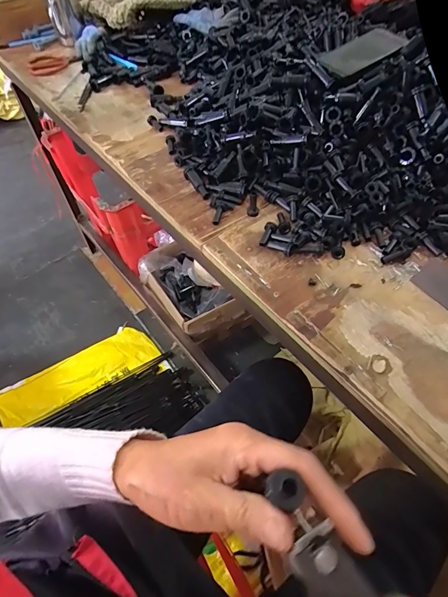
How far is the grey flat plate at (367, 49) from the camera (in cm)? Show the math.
Edges: (328, 71), (404, 36)
True size ≈ 14.3 cm
Size in pixels = √((404 − 328)² + (71 − 36)²) = 84 px
Focal length ≈ 350 px
Distance from the camera = focal length × true size ÷ size in pixels = 350 × 14.3 ÷ 84 = 59.6 cm
